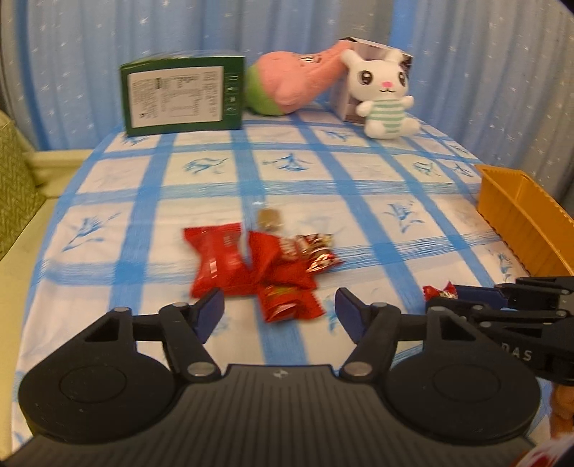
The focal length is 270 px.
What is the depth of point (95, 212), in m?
0.244
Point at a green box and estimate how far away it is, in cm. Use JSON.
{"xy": [172, 93], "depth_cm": 36.2}
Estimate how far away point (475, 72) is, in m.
0.593
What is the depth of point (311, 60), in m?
0.476
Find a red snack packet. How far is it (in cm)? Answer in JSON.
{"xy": [278, 260], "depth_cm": 19.2}
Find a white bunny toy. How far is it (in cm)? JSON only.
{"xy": [379, 83], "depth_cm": 41.4}
